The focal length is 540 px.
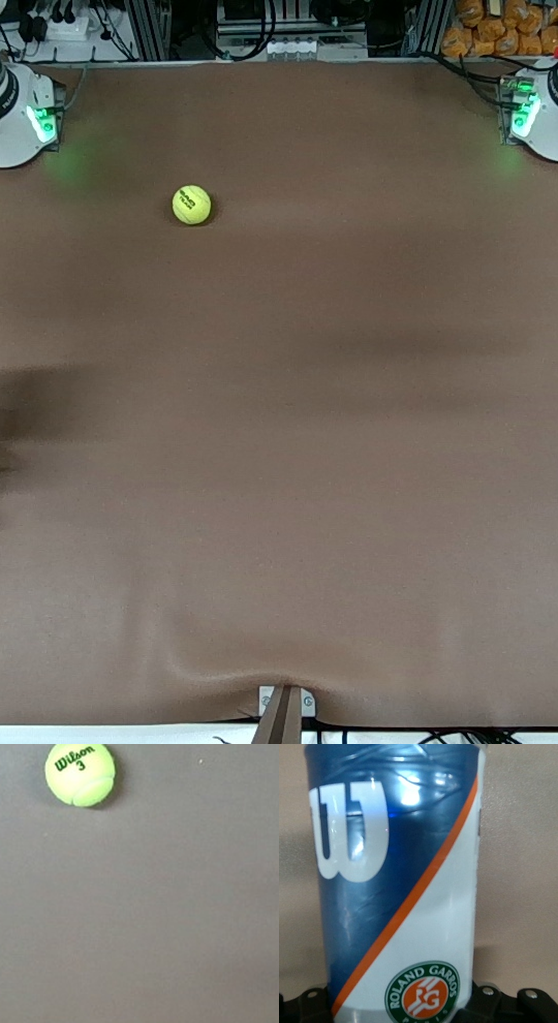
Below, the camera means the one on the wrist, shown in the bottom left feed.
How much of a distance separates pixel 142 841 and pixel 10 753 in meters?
0.17

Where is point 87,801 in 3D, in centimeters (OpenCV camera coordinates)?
(-5.1, -8.1, 54.6)

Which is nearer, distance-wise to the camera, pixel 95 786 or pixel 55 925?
pixel 95 786

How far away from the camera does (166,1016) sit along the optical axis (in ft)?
2.02

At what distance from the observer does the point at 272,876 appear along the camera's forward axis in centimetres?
58.3

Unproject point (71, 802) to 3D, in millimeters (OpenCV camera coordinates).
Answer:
(-68, -80, 551)

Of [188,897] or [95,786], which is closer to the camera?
[95,786]

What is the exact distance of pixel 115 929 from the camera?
60.6 cm

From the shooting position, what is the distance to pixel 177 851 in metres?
0.59

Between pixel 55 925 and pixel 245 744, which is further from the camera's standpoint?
pixel 55 925

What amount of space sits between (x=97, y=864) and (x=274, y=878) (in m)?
0.19

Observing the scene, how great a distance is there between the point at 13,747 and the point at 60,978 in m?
0.26

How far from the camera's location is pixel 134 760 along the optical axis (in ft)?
1.90

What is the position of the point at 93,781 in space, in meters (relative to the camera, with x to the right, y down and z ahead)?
(-0.044, -0.097, 0.533)

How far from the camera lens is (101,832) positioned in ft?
1.95

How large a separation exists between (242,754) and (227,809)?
0.06m

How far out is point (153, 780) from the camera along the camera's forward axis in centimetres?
58.0

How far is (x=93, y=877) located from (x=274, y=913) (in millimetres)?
204

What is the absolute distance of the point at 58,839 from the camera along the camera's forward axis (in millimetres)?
598

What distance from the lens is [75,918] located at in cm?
60.8

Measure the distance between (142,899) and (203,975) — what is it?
111 millimetres
